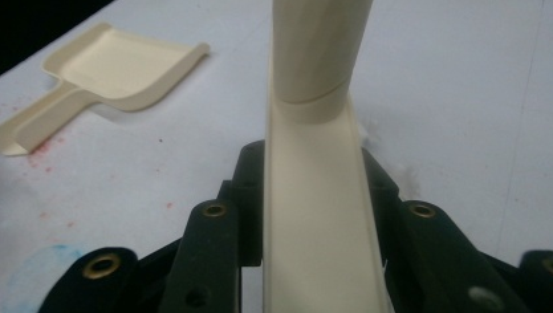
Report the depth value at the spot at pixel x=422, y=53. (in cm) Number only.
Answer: 23.7
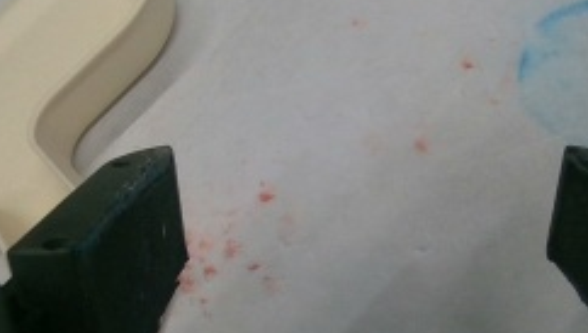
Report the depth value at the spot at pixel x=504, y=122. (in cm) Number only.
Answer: 13.9
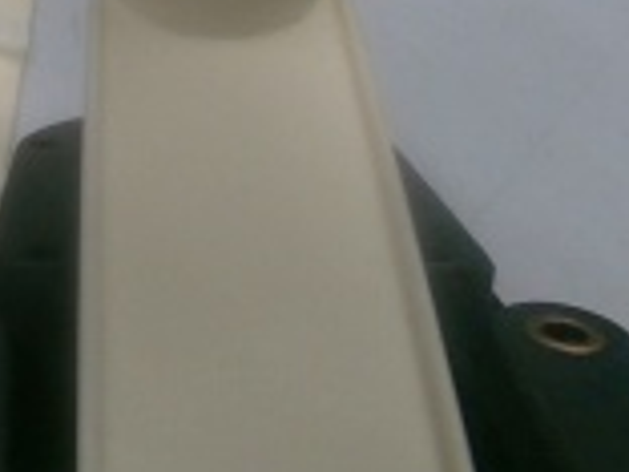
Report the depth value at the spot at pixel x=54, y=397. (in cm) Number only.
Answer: 7.5
